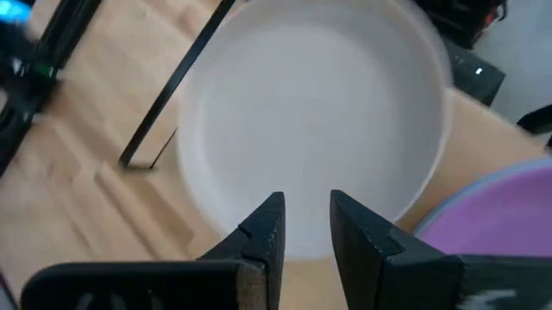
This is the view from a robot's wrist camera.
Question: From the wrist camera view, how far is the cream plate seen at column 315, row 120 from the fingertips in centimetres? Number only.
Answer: 11.4

